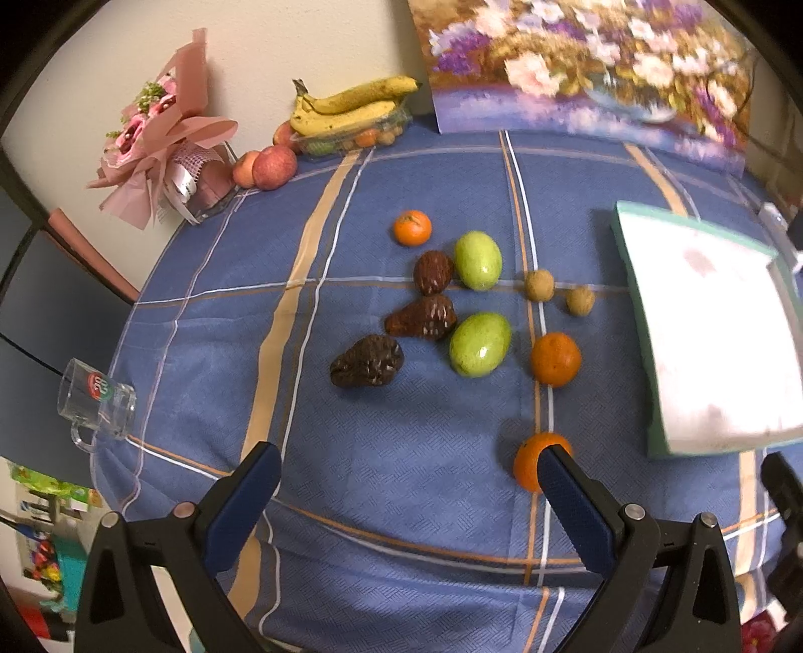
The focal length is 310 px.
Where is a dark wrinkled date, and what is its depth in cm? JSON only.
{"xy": [375, 359], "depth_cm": 21.2}
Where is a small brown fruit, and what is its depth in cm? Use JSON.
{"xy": [539, 284], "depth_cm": 21.6}
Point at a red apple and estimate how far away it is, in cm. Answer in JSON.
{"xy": [274, 169], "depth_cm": 37.9}
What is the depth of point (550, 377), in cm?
18.5
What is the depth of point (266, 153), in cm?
37.5
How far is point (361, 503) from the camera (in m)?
0.196
